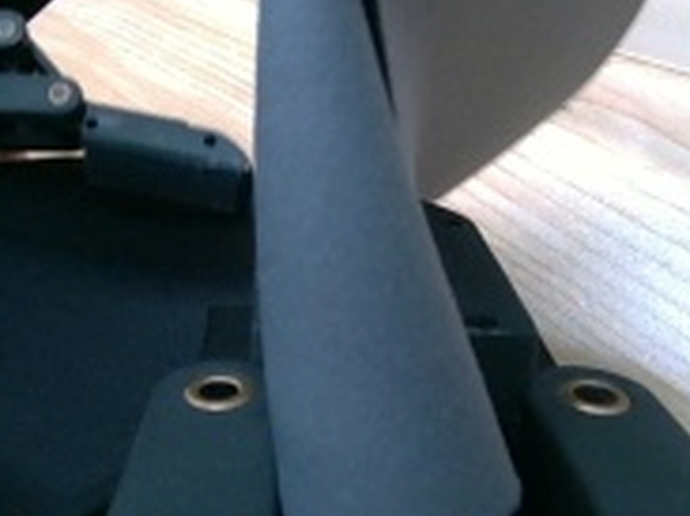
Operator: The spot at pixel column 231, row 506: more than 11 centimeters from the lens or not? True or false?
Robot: false
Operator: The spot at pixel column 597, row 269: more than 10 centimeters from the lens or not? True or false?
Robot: true
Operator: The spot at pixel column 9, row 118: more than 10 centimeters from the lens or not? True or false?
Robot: true
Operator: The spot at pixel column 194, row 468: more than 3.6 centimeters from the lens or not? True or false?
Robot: true
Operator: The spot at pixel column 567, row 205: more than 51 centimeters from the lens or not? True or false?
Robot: false
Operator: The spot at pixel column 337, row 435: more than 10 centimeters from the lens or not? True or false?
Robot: false
